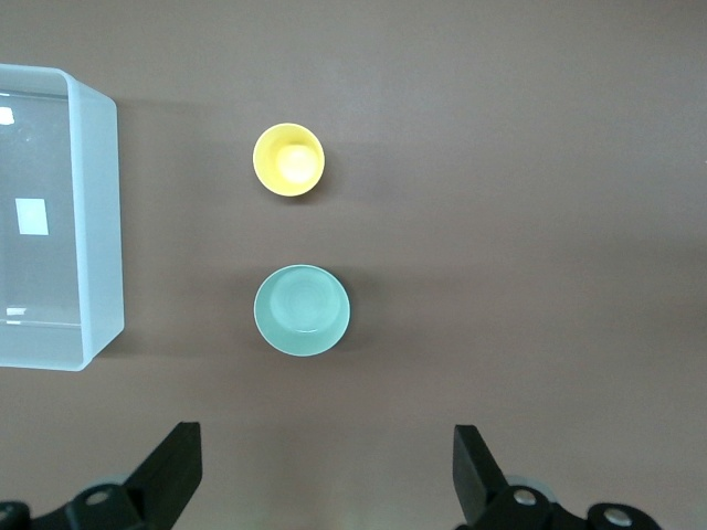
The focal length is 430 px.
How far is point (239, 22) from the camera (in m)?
0.507
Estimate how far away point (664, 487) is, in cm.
66.5
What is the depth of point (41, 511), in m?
0.645
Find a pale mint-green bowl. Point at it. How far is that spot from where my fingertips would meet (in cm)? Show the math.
Where the fingertips would meet: at (330, 431), depth ≈ 16.4 cm
Pale mint-green bowl: at (302, 310), depth ≈ 58.7 cm
Forward = object depth − fingertip depth = 58.7 − 16.4 = 42.3 cm
Right of the fingertips ≈ -6.5 cm
Down from the fingertips ≈ -0.6 cm
Distance = √(forward² + right² + down²) = √(42.3² + (-6.5)² + (-0.6)²) = 42.8 cm
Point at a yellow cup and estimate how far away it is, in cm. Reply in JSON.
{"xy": [288, 161], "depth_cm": 54.0}
